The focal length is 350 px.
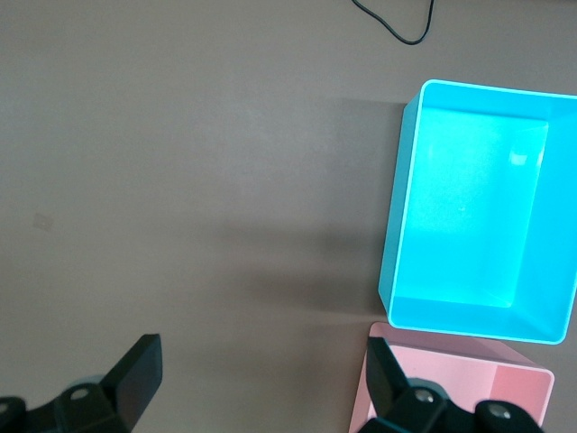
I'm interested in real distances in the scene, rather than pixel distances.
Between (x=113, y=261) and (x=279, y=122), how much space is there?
1.142ft

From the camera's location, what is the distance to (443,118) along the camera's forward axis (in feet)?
1.729

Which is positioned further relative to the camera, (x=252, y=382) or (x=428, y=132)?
(x=252, y=382)

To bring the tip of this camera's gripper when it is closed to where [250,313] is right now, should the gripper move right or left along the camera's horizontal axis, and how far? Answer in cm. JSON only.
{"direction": "left", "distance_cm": 5.6}

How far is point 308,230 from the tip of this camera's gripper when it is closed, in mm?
392

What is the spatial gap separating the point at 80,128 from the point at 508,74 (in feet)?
2.158

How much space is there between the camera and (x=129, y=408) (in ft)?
0.392

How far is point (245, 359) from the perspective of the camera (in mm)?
581

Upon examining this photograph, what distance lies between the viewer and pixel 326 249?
555 mm

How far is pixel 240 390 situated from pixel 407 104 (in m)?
0.537

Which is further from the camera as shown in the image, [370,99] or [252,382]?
[252,382]

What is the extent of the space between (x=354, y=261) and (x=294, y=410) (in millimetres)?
279

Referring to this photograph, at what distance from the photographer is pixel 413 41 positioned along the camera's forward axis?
1.686 feet

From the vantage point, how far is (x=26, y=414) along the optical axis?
10.4 cm

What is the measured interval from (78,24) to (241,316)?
511 millimetres

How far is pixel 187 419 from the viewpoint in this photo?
596 mm

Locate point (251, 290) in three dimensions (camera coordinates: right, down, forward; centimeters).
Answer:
(-6.3, 11.8, 56.5)

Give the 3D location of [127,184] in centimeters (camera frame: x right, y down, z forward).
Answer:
(-25.7, -5.3, 54.6)

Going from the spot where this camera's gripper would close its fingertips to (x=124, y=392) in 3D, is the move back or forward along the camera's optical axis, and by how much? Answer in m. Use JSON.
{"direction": "back", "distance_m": 0.047}

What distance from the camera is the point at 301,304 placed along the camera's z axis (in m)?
0.567

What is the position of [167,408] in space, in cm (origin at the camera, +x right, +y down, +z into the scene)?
(-21.2, 32.7, 59.4)

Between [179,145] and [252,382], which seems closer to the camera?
[179,145]

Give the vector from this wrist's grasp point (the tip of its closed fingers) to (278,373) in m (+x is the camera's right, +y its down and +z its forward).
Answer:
(-0.010, 0.200, 0.419)

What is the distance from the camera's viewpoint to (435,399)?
4.04 inches

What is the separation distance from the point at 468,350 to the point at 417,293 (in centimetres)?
10.6
